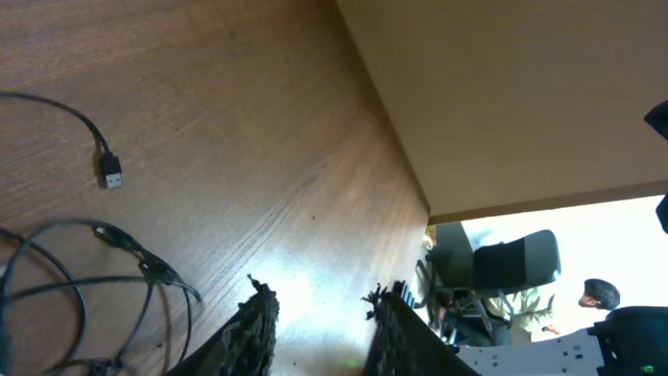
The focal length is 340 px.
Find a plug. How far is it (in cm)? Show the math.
Position in the image: (110, 162)
Edge pixels: (107, 153), (114, 187)
Size in pixels = sqrt((114 - 107)**2 + (187 - 153)**2) = 35 px
Real size ~ 3.3 cm
Depth = focal length * real size / size in pixels = 340 * 3.3 / 35 = 32.1 cm
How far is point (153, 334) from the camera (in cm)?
32.2
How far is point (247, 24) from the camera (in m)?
0.53
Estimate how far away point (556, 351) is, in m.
0.40
